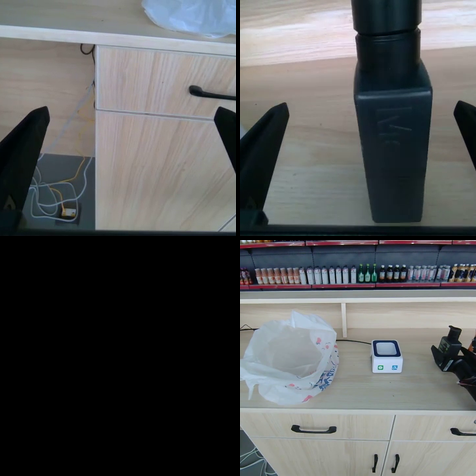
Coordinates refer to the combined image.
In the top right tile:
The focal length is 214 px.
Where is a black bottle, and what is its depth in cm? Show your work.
Location: (392, 131)
Opposite edges: (356, 112), (430, 109)
Size in the image = sqrt((430 - 356)^2 + (112 - 109)^2) = 74 px
Real size ≈ 3.1 cm
Depth = focal length * real size / size in the image = 214 * 3.1 / 74 = 9.0 cm
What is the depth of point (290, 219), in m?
0.160
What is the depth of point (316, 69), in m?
0.387
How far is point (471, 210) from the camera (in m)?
0.149
